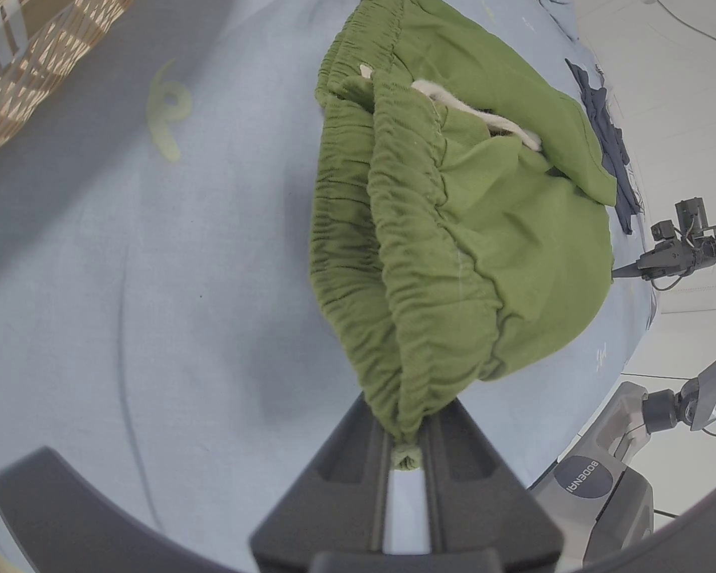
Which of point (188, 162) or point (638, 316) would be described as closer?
point (188, 162)

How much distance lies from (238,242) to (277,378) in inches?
2.41

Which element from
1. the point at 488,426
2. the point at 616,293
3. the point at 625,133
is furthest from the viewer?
the point at 625,133

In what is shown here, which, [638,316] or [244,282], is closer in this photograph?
[244,282]

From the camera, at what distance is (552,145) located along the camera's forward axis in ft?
0.486

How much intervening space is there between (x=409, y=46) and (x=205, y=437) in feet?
0.766

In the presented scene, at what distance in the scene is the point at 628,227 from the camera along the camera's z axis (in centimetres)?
38.1

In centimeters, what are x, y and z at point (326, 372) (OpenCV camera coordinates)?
(-1.5, 4.1, 12.4)

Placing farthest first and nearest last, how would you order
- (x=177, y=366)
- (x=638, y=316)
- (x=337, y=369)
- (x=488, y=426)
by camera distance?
(x=638, y=316)
(x=488, y=426)
(x=337, y=369)
(x=177, y=366)

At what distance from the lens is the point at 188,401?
0.098m

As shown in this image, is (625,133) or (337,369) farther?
(625,133)

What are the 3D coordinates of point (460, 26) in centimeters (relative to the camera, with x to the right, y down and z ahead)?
(7.5, -21.0, 13.5)

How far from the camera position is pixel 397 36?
4.54 inches

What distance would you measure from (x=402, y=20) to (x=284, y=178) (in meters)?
0.140

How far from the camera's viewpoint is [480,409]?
163 millimetres

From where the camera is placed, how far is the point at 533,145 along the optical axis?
14.8 centimetres

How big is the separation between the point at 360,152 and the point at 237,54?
0.314 ft

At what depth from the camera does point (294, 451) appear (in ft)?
0.375

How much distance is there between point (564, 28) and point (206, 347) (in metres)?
1.088

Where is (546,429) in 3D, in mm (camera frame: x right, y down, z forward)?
(180, 153, 205)

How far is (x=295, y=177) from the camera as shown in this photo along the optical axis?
11.8 cm

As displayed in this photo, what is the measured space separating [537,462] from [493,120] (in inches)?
12.21

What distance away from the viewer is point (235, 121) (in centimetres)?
10.5
